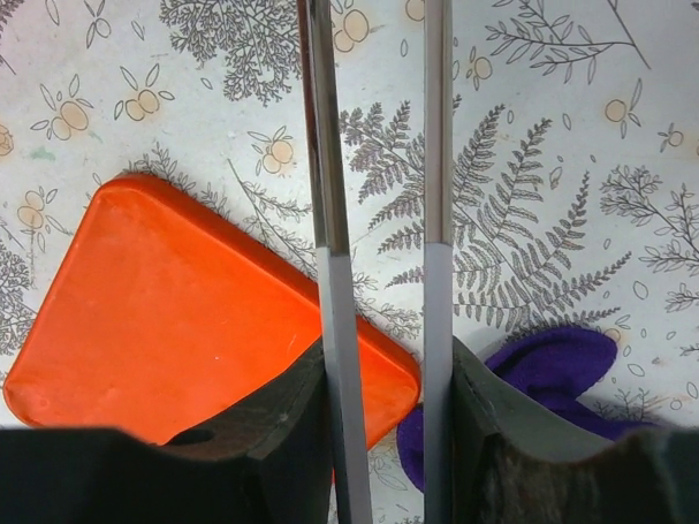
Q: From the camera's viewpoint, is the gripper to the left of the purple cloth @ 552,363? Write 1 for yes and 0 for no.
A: 1
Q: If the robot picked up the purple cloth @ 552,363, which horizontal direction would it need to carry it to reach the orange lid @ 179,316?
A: Left.
